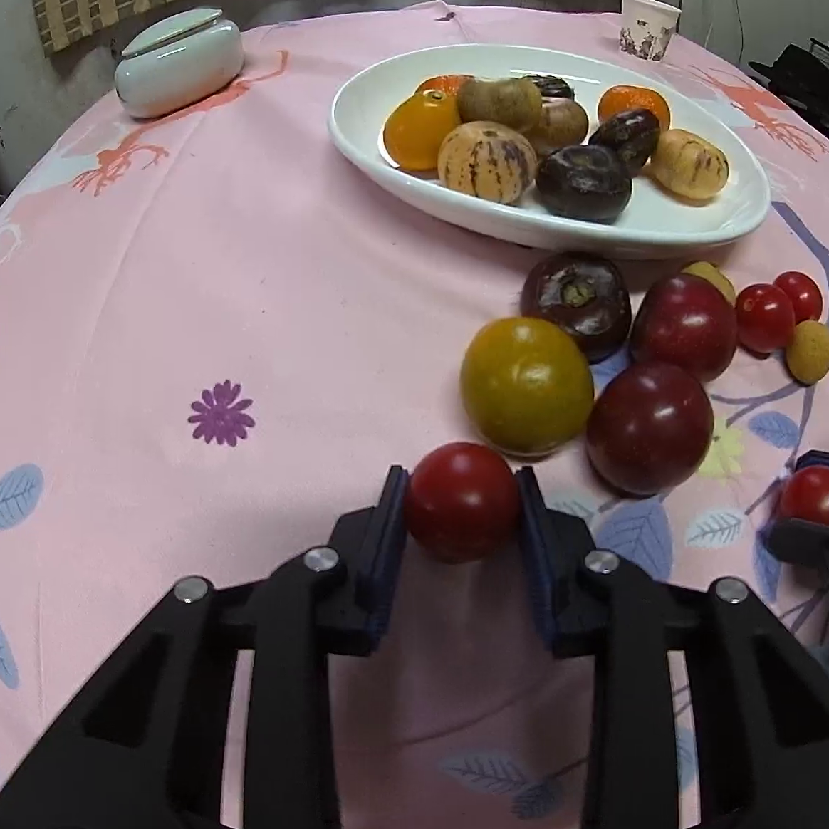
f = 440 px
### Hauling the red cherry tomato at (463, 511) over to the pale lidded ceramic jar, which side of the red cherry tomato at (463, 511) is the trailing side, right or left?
Right.

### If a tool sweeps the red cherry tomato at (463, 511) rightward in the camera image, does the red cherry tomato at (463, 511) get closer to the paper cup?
Yes.

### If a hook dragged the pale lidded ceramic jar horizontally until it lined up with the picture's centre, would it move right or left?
Right.

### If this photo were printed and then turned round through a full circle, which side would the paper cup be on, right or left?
Right.

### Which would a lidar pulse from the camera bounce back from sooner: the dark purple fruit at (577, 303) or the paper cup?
The dark purple fruit.

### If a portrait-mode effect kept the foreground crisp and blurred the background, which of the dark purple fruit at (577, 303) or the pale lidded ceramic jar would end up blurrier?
The pale lidded ceramic jar.

